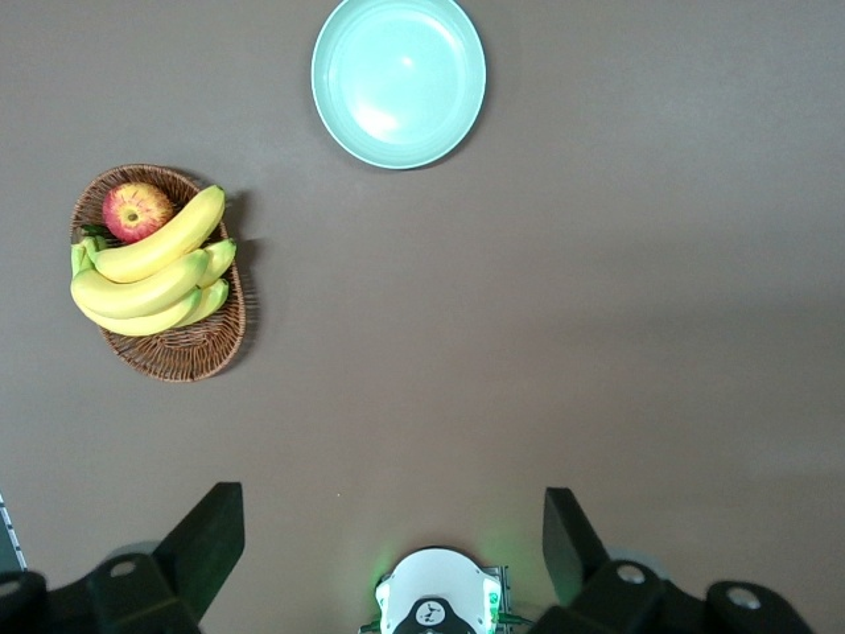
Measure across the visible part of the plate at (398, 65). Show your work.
Actual span ≈ 19.7 cm
Opposite edges: (312, 84), (485, 84)
Apparent span = 485 − 312 = 173 px
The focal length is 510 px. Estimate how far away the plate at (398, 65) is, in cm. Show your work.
Depth = focal length × actual span / apparent span = 510 × 19.7 / 173 = 58.1 cm
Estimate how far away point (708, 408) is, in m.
0.683
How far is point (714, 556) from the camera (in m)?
0.740
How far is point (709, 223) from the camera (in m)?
0.623
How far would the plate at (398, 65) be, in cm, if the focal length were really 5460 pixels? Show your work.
Depth = focal length × actual span / apparent span = 5460 × 19.7 / 173 = 621.7 cm
